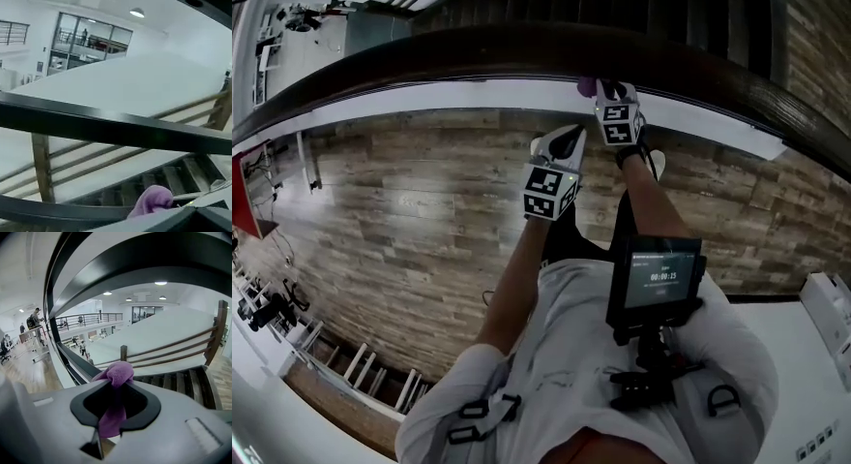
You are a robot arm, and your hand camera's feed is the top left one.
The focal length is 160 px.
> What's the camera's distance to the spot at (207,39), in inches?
105.8 inches
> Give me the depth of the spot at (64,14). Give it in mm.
6956 millimeters
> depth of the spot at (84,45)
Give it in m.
7.342 meters
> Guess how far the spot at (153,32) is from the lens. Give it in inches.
256.8 inches
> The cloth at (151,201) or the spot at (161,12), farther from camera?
the spot at (161,12)
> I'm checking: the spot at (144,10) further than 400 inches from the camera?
no
